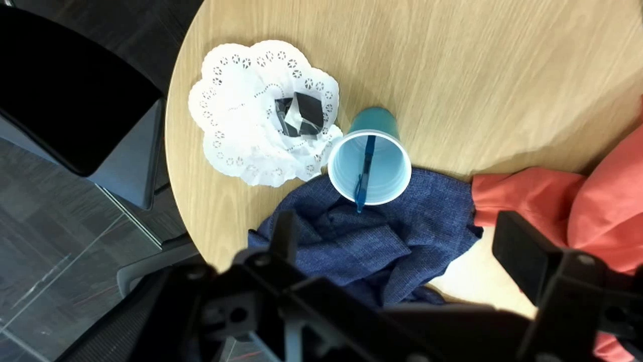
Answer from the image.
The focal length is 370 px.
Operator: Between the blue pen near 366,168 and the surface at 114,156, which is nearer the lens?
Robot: the blue pen near 366,168
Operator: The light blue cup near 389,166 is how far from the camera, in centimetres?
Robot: ~48.2 centimetres
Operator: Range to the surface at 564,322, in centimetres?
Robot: ~8.2 centimetres
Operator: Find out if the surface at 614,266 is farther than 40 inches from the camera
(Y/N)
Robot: N
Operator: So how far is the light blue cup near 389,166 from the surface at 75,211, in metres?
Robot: ~1.632 metres
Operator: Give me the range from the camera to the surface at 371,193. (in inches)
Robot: ~18.3 inches
